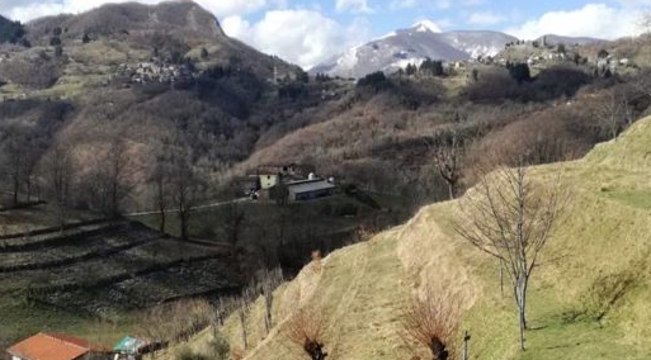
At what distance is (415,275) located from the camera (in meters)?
49.5

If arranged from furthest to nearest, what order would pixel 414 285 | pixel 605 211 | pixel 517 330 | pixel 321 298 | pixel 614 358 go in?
pixel 321 298, pixel 414 285, pixel 605 211, pixel 517 330, pixel 614 358

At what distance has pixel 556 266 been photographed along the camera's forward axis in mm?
37807

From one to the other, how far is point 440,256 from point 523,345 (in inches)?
708

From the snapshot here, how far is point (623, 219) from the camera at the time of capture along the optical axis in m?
35.5

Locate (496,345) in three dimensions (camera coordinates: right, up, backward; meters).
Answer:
(8.32, -8.10, -31.86)

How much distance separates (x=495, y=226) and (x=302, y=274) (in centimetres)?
3336

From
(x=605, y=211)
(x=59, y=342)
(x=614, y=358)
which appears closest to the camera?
(x=614, y=358)

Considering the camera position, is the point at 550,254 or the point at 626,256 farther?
the point at 550,254

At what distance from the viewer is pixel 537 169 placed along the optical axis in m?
55.5

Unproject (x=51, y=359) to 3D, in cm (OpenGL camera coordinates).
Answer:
(-3121, -2046, -7147)

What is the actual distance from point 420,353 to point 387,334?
36.8 ft

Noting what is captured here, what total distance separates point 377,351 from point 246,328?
32.7m

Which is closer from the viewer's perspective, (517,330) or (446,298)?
(517,330)

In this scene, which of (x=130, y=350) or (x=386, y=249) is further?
(x=130, y=350)

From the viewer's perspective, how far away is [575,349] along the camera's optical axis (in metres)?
27.5

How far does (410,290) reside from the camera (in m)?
46.9

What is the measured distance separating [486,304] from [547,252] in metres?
6.08

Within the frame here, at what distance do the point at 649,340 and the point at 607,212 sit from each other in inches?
502

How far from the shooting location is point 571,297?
3347 cm

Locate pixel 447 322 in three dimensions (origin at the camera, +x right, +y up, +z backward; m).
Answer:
(5.38, -6.36, -28.92)

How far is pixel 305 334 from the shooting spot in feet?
114

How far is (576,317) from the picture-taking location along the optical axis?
103 ft
